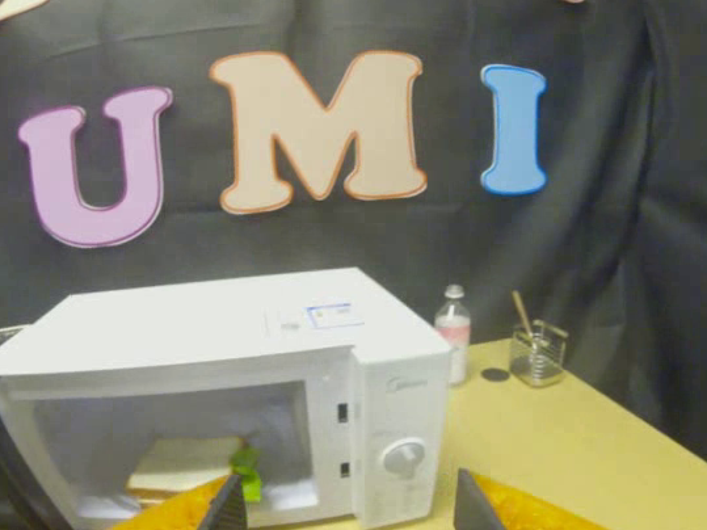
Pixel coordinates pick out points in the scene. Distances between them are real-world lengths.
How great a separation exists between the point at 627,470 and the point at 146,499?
23.39 inches

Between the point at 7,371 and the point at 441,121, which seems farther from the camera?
the point at 441,121

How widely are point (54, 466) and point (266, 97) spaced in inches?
25.62

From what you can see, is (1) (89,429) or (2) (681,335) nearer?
(1) (89,429)

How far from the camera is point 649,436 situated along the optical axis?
47.9 cm

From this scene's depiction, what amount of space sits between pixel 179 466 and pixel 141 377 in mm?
148

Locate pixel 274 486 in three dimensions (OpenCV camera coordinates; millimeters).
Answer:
(-85, 268, 389)

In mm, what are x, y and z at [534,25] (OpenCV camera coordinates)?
(384, -595, 701)

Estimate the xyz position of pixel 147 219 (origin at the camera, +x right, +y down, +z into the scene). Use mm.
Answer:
(-347, -95, 653)

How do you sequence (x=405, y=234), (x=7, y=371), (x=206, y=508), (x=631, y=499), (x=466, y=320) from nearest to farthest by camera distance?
1. (x=206, y=508)
2. (x=7, y=371)
3. (x=631, y=499)
4. (x=466, y=320)
5. (x=405, y=234)

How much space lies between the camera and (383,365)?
0.313m

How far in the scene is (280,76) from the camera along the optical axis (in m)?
0.630

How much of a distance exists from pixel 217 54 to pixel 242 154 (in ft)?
0.698

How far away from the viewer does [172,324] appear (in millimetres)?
379

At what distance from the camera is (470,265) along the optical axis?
807mm

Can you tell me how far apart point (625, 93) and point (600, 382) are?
0.847 m

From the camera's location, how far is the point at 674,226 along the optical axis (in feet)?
2.584

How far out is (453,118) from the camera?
715 millimetres

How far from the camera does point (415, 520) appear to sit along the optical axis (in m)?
0.377

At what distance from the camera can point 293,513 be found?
35.6 centimetres

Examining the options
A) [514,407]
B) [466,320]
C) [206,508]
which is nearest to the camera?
[206,508]

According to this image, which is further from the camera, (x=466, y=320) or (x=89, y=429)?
(x=466, y=320)

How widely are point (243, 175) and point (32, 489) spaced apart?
58.6cm
